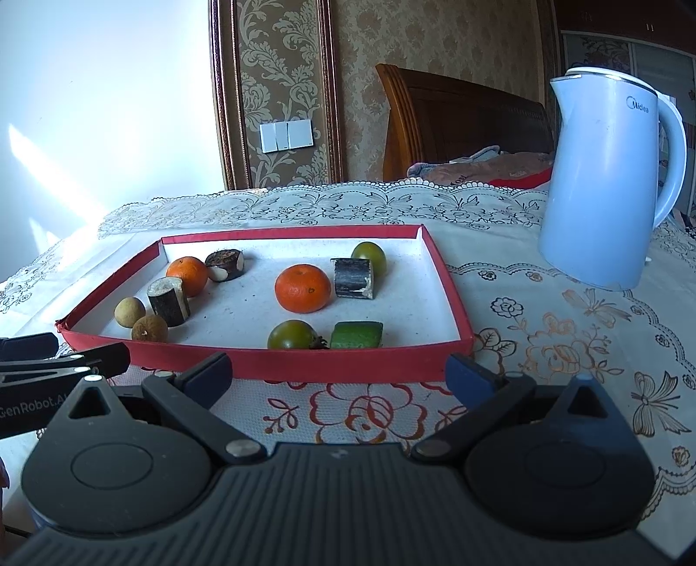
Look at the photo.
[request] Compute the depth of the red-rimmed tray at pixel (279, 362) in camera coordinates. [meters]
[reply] Around 0.184 meters.
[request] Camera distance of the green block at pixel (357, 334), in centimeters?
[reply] It's roughly 18.9 centimeters from the lens.
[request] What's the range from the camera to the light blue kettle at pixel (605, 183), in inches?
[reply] That's 9.2 inches.
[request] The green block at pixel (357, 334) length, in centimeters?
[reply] About 3.0 centimeters.
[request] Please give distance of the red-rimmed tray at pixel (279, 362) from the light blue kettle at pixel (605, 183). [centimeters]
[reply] Roughly 33.8 centimeters.
